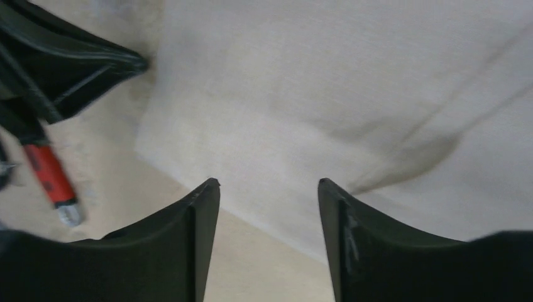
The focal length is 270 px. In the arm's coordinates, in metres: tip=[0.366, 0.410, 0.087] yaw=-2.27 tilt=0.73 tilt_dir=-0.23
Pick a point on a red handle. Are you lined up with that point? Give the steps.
Red handle: at (47, 167)
Going straight down, the gripper lands at: (303, 154)
Offset right in the picture ~ -0.297 m
Offset up in the picture ~ -0.040 m
Picture right, in the arm's axes = (cos(yaw), sin(yaw)) = (cos(-2.27), sin(-2.27)) = (-0.644, -0.765)
Picture up, in the arm's axes = (-sin(yaw), cos(yaw)) = (0.765, -0.644)
Move = offset right * picture right + offset up * picture up = -0.297 * (-0.644, -0.765) + (-0.040) * (0.765, -0.644) = (0.161, 0.253) m
Goal = tip + move = (0.366, 0.410) + (0.161, 0.253) = (0.527, 0.663) m
Distance to move = sqrt(0.161**2 + 0.253**2) = 0.300 m
Lined up (within 0.02 m)? 0.300 >= 0.02, so no
